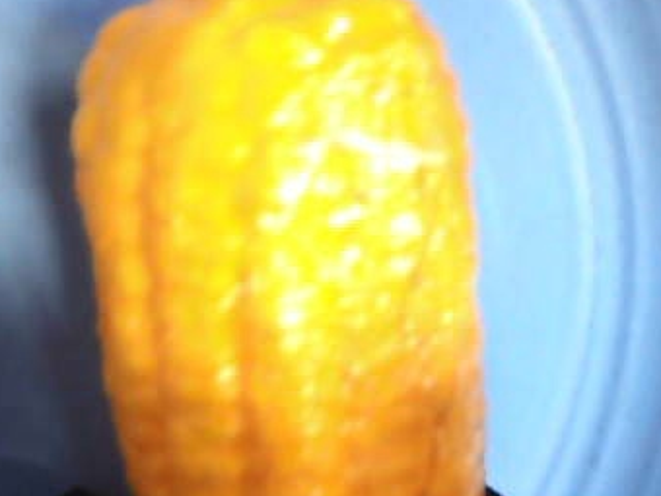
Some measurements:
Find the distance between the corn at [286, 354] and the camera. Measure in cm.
That's 8.7 centimeters.
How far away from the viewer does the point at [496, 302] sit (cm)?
Around 16.8 centimeters.
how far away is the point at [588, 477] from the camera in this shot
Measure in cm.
About 18.0 centimeters.
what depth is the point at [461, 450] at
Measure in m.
I'd say 0.100 meters.
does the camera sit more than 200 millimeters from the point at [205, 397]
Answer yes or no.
No.
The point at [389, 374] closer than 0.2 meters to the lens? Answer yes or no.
Yes.
